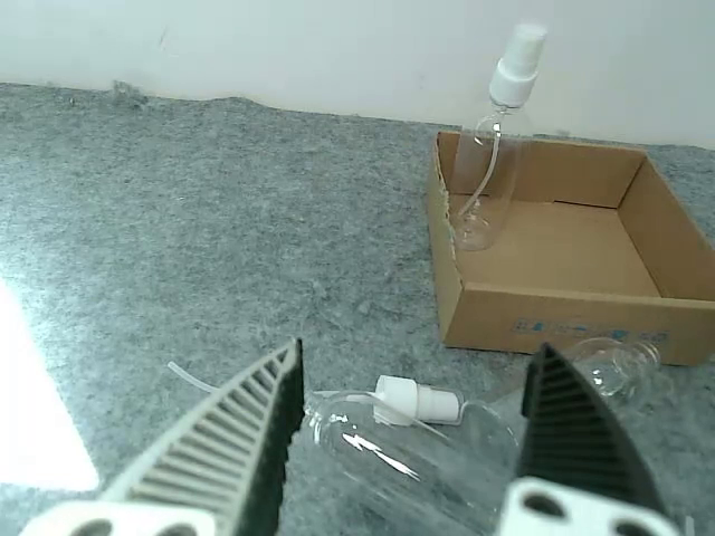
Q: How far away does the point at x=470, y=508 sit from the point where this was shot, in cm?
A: 22.5cm
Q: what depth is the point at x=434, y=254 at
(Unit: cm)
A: 31.1cm
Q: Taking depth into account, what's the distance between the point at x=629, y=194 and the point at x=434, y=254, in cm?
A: 18.1cm
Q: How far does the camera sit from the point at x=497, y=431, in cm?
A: 24.8cm
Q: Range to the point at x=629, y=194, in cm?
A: 38.4cm
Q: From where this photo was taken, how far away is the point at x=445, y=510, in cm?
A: 22.4cm
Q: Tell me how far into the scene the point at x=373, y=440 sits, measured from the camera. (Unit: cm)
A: 23.9cm
